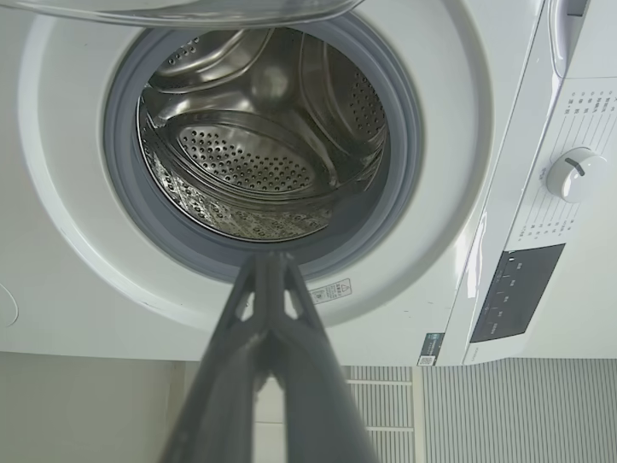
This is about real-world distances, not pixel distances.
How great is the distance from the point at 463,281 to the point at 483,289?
0.108 feet

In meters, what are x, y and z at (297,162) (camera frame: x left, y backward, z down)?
(0.014, -0.491, -0.080)

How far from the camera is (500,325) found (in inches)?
23.31

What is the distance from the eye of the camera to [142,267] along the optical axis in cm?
52.5

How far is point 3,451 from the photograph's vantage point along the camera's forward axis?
692 mm

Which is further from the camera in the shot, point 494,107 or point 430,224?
point 430,224

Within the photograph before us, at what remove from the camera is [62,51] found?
39.0 cm

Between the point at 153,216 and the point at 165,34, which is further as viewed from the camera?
the point at 153,216

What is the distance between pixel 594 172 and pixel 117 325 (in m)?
0.605

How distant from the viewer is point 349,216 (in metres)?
0.505

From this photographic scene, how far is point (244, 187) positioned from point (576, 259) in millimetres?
443

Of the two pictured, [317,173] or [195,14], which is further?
[317,173]

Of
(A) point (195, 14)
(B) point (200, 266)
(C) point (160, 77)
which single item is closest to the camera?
(A) point (195, 14)

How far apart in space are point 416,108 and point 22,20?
38.6 cm

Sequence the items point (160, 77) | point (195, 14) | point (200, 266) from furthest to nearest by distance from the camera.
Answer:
point (200, 266) → point (160, 77) → point (195, 14)

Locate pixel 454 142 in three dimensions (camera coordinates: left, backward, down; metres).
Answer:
(-0.152, -0.452, -0.093)

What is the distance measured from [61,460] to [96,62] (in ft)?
2.875

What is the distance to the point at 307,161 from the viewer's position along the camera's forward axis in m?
0.487

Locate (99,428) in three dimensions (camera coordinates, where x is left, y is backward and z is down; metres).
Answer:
(0.507, -0.959, 0.478)

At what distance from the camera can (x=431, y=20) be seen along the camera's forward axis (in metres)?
0.393

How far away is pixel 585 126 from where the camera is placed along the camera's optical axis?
45.0 centimetres

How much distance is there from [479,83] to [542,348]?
0.457 m

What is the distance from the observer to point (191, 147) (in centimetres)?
48.7
